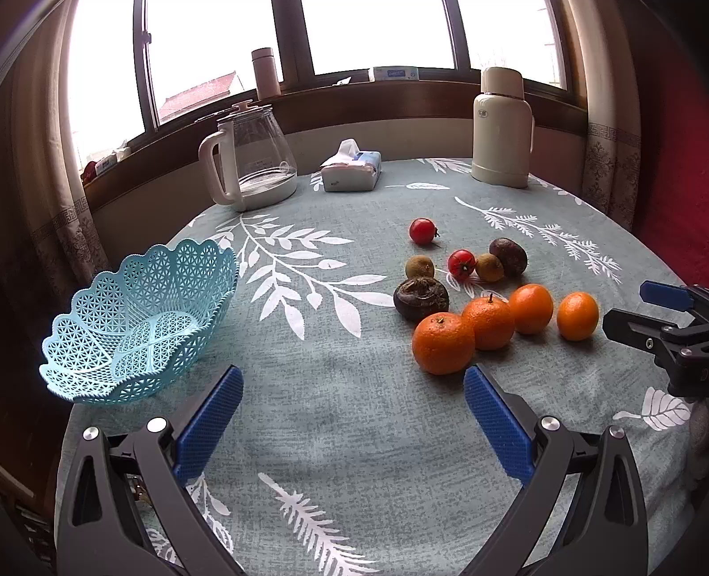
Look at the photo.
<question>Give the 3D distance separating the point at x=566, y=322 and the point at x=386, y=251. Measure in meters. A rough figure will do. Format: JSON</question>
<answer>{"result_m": 0.19}</answer>
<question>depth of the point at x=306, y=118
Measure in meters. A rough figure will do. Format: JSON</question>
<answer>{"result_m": 0.61}</answer>
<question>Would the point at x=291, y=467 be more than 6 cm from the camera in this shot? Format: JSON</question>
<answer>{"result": true}</answer>
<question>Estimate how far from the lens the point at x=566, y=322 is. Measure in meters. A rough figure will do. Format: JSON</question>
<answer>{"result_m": 0.16}</answer>
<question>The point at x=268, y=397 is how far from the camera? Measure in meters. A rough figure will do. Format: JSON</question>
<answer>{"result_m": 0.16}</answer>
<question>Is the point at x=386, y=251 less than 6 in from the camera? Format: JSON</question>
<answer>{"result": false}</answer>
